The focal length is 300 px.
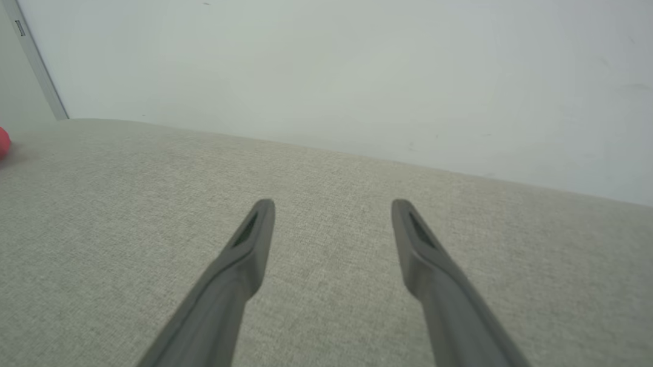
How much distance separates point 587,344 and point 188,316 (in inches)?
7.00

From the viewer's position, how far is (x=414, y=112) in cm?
47.1

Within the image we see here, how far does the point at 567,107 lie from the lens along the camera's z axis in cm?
38.7

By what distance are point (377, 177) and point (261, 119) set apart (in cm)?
37.8

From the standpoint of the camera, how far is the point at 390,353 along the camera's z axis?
13.2 cm

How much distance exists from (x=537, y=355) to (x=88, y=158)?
0.431 m

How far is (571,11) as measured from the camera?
34.2cm

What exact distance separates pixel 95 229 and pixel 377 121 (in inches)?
16.17

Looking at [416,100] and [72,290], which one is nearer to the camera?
[72,290]

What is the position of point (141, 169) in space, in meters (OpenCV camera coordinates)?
(-0.187, -0.014, 0.299)

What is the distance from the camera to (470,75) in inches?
16.41

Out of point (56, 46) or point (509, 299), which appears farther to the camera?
point (56, 46)

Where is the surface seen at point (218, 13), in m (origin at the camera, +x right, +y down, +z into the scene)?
(-0.189, -0.300, 0.521)

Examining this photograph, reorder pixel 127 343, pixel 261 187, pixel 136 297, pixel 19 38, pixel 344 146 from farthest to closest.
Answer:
pixel 19 38
pixel 344 146
pixel 261 187
pixel 136 297
pixel 127 343

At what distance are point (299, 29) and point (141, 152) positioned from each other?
30.6 centimetres

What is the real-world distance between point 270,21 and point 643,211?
1.752 feet

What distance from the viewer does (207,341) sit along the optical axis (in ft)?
0.201

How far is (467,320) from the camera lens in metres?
0.064

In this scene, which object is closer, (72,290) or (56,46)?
(72,290)

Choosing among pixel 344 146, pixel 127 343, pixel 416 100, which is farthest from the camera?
pixel 344 146

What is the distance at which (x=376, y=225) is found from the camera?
0.696 ft

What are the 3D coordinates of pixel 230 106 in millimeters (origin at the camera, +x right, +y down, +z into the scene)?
(-195, -158, 607)

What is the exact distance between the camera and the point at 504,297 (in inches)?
6.19
